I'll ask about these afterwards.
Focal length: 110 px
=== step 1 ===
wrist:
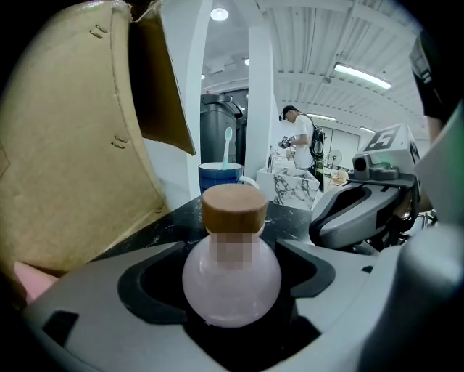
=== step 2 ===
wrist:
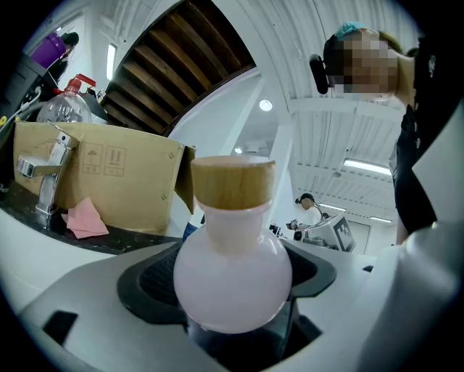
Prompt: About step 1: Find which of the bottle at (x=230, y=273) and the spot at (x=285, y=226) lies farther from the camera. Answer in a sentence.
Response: When the bottle at (x=230, y=273) and the spot at (x=285, y=226) are compared by camera distance, the farther is the spot at (x=285, y=226).

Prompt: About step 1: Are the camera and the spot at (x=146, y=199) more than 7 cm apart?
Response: Yes

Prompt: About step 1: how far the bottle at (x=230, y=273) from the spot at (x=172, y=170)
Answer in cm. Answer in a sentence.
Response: From the bottle at (x=230, y=273) to the spot at (x=172, y=170) it is 59.8 cm.

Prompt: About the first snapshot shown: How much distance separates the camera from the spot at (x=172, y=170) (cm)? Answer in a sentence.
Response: The camera is separated from the spot at (x=172, y=170) by 54.3 cm.

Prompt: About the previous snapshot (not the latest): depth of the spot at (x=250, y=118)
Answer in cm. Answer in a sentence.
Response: The spot at (x=250, y=118) appears at a camera distance of 105.5 cm.

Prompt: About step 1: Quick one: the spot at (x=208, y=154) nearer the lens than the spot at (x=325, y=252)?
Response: No

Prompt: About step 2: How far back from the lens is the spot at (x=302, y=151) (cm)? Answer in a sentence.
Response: Seen from the camera, the spot at (x=302, y=151) lies at a depth of 237.8 cm.

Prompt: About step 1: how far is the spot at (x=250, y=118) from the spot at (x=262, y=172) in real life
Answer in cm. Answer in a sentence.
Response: The spot at (x=262, y=172) and the spot at (x=250, y=118) are 67.5 cm apart.

